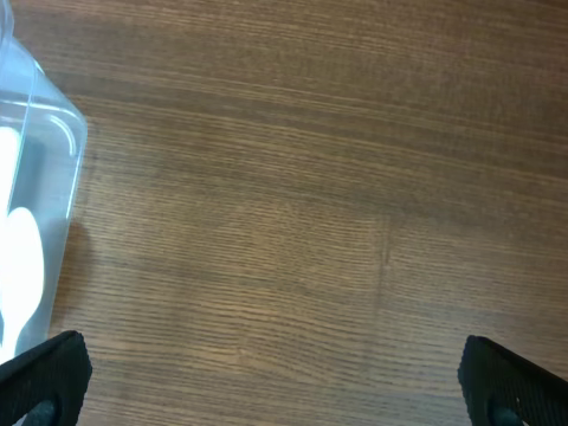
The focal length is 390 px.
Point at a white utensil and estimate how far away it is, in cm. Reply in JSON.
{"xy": [20, 268], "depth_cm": 19.8}
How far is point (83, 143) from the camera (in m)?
0.229
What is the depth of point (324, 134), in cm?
23.8
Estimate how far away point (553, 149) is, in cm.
24.5
